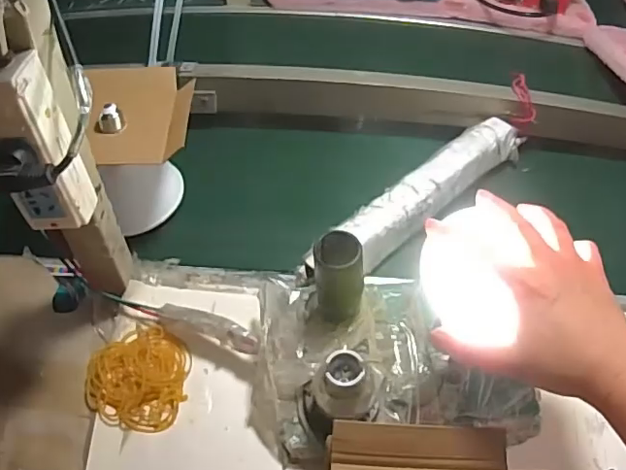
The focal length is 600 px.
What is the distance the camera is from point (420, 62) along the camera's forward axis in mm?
952

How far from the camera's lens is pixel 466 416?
1.465 feet

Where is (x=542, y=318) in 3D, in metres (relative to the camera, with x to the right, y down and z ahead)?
(0.134, 0.048, 0.329)

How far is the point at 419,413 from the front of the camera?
44.9 cm

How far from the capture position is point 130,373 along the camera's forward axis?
0.485 m

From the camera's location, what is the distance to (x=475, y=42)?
3.027ft

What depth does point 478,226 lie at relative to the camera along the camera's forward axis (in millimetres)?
384

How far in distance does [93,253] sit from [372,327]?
245 millimetres

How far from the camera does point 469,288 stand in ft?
1.181

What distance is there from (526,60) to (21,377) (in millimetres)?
837

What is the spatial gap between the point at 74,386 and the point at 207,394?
127 millimetres

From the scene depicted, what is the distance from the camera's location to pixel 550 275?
34.7 cm

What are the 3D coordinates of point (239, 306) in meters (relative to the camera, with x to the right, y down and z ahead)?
(-0.068, 0.064, 0.540)

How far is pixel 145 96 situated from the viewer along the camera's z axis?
602 millimetres

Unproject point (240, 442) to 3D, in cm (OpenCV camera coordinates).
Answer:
(-6.2, 16.4, 45.7)
